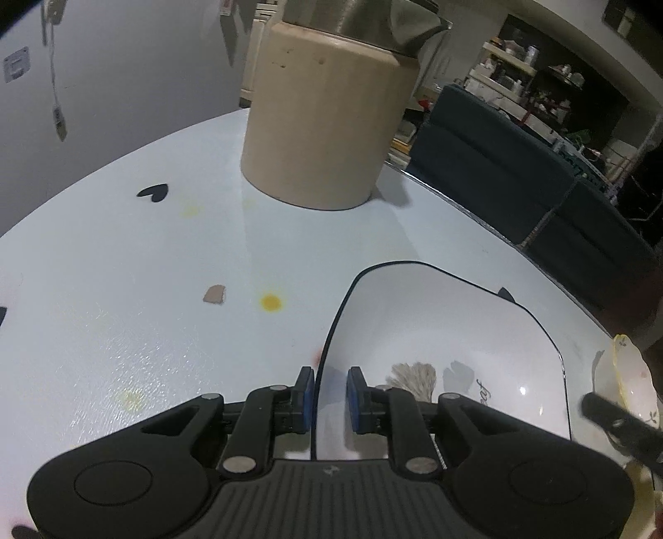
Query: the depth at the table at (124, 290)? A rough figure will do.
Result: 19 cm or so.
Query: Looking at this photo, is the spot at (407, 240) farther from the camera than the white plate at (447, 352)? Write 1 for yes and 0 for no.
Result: 1
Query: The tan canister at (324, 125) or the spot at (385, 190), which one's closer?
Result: The tan canister at (324, 125) is in front.
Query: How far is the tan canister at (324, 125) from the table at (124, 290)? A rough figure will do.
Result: The distance is about 20 cm.
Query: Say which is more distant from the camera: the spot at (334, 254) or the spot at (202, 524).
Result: The spot at (334, 254) is more distant.
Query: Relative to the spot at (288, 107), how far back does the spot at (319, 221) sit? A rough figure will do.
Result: Roughly 7 cm farther from the camera.
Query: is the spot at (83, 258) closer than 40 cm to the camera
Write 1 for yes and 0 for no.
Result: 1
